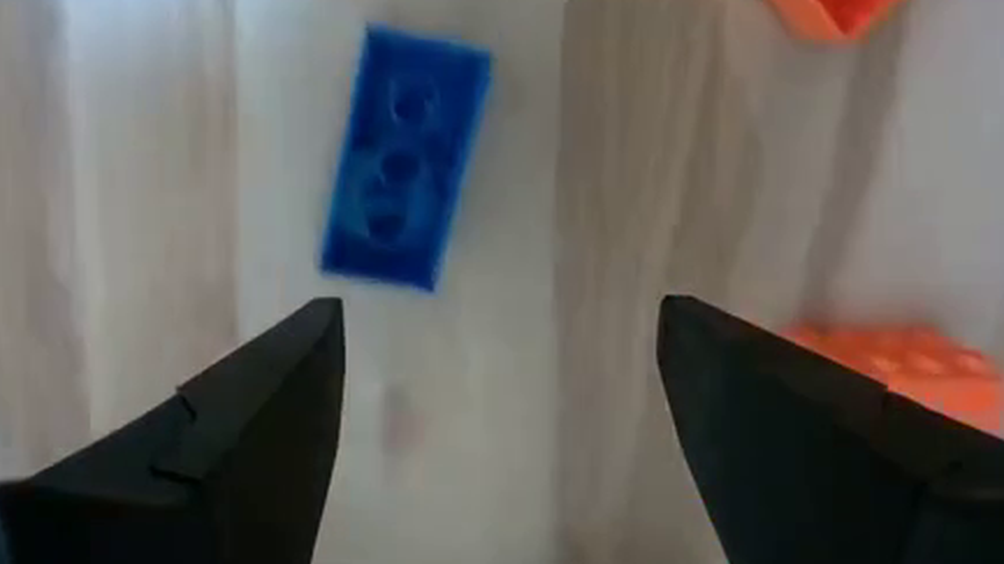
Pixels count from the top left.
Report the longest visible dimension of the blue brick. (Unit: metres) 0.063 meters.
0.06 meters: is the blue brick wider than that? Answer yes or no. No.
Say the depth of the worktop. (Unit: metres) 0.195 meters.
